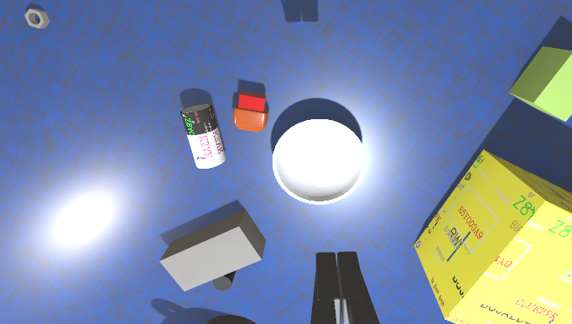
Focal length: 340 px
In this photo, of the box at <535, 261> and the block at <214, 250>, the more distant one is the block.
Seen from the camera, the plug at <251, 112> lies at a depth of 280 millimetres.
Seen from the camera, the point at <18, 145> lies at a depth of 332 millimetres.
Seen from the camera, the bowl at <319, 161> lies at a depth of 309 millimetres.
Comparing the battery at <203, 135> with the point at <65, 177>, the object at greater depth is the point at <65, 177>.
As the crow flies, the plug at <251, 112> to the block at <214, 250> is 137 millimetres.
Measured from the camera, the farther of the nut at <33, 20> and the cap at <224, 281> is the cap.
